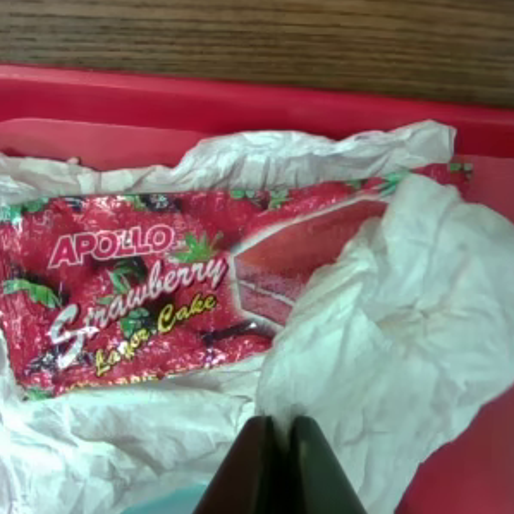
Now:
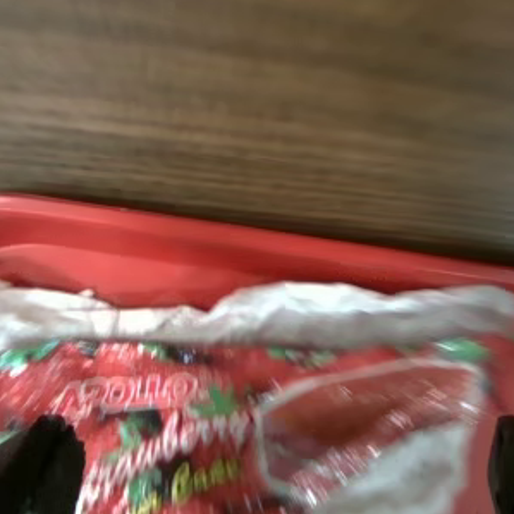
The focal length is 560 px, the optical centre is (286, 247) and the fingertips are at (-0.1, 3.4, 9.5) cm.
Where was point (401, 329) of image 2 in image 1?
[350, 168]
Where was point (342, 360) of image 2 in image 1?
[300, 201]
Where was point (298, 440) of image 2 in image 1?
[266, 278]
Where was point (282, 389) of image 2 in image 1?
[249, 232]
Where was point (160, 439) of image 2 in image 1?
[146, 283]
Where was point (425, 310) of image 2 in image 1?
[370, 149]
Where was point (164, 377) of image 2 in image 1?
[144, 229]
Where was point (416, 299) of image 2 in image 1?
[362, 140]
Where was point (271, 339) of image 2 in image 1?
[236, 187]
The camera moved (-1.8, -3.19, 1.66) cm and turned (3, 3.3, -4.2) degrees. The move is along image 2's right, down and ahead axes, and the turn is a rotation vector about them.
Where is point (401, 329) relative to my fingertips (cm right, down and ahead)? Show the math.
In image 1: (350, 168)
Lens distortion: small
Without the rotation = (350, 168) rotated by (-3, -3.3, 4.2) degrees = (322, 202)
Disparity in y = 202 - 329 = -127 px
Pixels from centre = 202 - 247 = -45 px
Depth = (focal length * move down - pixels from centre * move ahead) / disparity = (560 * (-3.19) - (-45) * 1.66) / (-127) = (-1786.4 - (-74.7)) / (-127) = -1711.7 / (-127) = 13.5 cm
Right of the camera = (x - centre x) * depth / focal length = (401 - 286) * 13.5 / 560 = 2.8 cm
Down from the camera = (y - centre y) * depth / focal length = (329 - 247) * 13.5 / 560 = 2.0 cm
Offset = (right, down, depth) - fingertips = (2.8, 2.0, 13.5) - (-0.1, 3.4, 9.5) = (2.9, -1.4, 4.0) cm
Between the fingers? no
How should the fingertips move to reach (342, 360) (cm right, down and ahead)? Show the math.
In image 1: (300, 201)
Lens distortion: small
Without the rotation = (300, 201) rotated by (-3, -3.3, 4.2) degrees = (270, 230)
Disparity in y = 230 - 360 = -130 px
Pixels from centre = 230 - 247 = -17 px
Depth = (focal length * move down - pixels from centre * move ahead) / disparity = (560 * (-3.19) - (-17) * 1.66) / (-130) = (-1786.4 - (-28.22)) / (-130) = -1758.18 / (-130) = 13.5 cm
Right of the camera = (x - centre x) * depth / focal length = (342 - 286) * 13.5 / 560 = 1.4 cm
Down from the camera = (y - centre y) * depth / focal length = (360 - 247) * 13.5 / 560 = 2.7 cm
Offset = (right, down, depth) - fingertips = (1.4, 2.7, 13.5) - (-0.1, 3.4, 9.5) = (1.5, -0.7, 4.0) cm
Between the fingers? no
